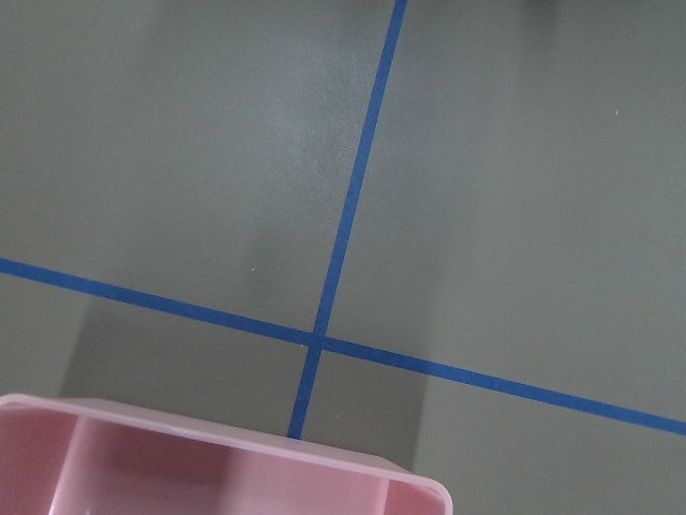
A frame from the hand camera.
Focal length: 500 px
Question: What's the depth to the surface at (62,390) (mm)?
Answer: Approximately 350 mm

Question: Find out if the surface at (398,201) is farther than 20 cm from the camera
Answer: Yep

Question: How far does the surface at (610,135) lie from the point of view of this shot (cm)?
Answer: Approximately 44.0 cm

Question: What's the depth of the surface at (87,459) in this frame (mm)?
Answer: Approximately 341 mm

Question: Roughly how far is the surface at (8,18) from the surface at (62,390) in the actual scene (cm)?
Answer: Approximately 29.8 cm

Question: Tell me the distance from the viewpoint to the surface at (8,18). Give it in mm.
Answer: Approximately 396 mm

